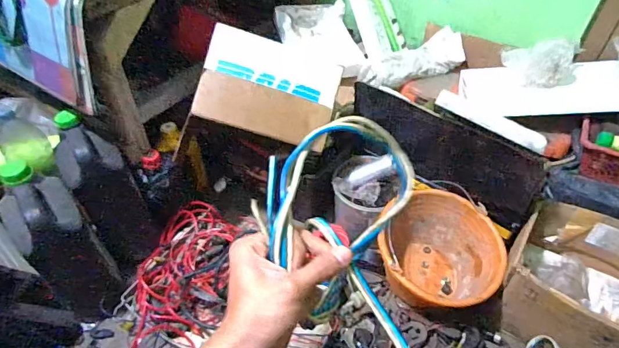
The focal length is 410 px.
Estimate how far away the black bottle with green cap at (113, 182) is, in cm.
87.3
